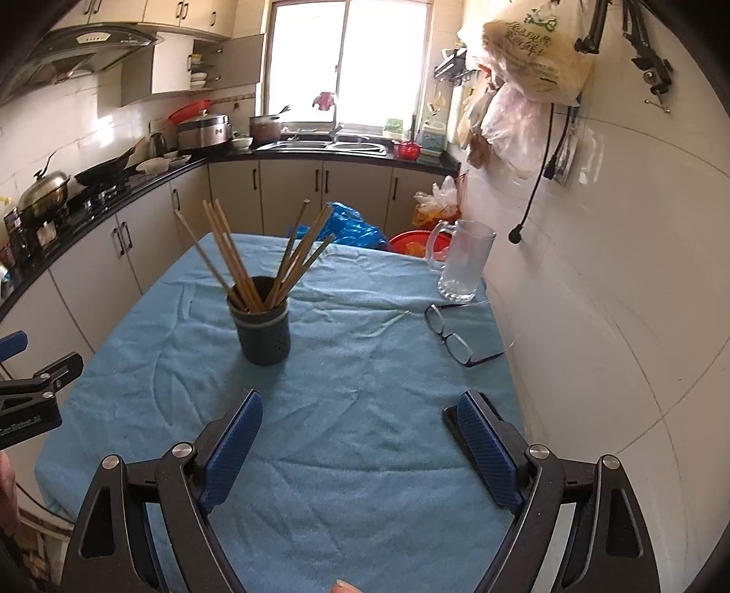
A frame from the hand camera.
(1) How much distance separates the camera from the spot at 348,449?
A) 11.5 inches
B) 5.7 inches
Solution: A
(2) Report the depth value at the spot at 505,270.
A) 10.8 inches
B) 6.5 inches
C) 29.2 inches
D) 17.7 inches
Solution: C
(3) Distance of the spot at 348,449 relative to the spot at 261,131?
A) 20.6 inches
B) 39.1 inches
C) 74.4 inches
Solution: C
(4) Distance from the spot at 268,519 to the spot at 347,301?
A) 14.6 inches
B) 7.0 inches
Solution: A
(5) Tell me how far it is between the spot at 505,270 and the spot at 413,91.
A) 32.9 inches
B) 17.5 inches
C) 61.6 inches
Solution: C
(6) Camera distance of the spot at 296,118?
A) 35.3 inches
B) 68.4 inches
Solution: B
